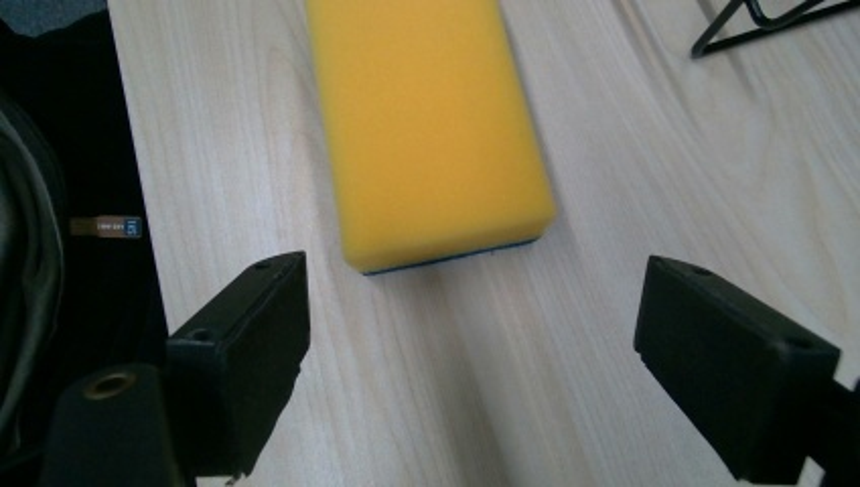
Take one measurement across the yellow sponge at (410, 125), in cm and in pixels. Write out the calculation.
Actual size ≈ 6.8 cm
Edges: (328, 138), (526, 107)
Size in pixels = √((526 - 328)² + (138 - 107)²) = 200 px
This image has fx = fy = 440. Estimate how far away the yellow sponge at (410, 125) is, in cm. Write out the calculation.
Distance = focal length · actual size / size in pixels = 440 · 6.8 / 200 = 15.0 cm
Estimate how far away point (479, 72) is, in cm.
15.2
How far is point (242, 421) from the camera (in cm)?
6.7
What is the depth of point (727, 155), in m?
0.177
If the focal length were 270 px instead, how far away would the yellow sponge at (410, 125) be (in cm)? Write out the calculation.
Distance = focal length · actual size / size in pixels = 270 · 6.8 / 200 = 9.2 cm
